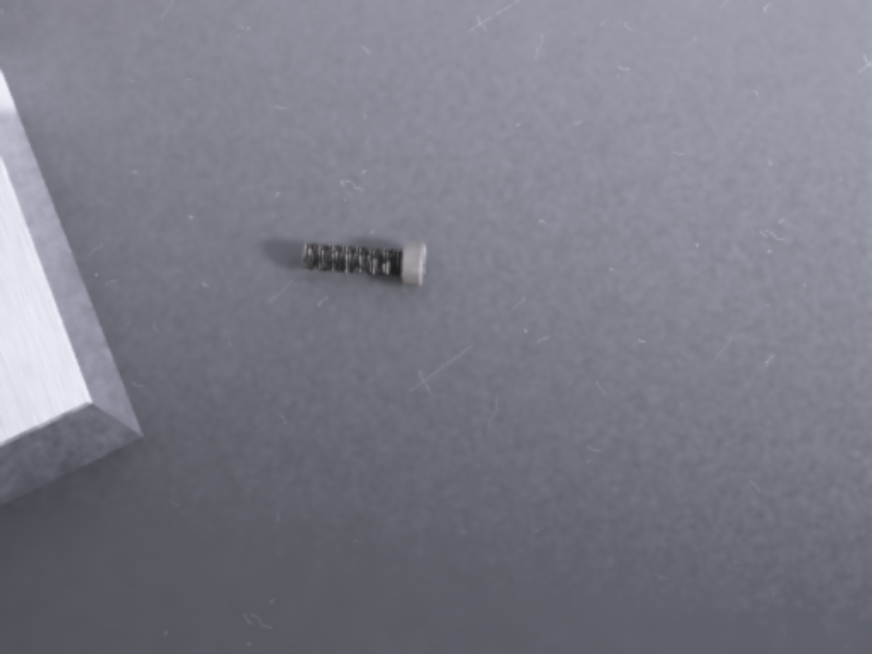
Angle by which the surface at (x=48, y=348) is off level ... 0 deg
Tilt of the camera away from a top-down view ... 22 deg
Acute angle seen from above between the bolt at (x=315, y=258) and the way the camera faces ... 83 deg
